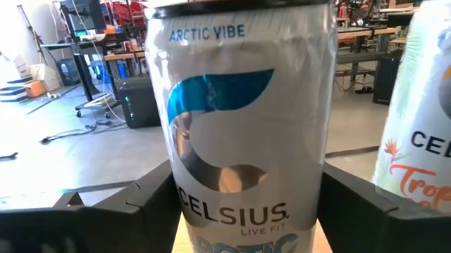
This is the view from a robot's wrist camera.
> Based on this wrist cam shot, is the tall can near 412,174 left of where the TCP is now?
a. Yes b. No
b.
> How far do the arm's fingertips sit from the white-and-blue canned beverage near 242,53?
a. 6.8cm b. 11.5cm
a.
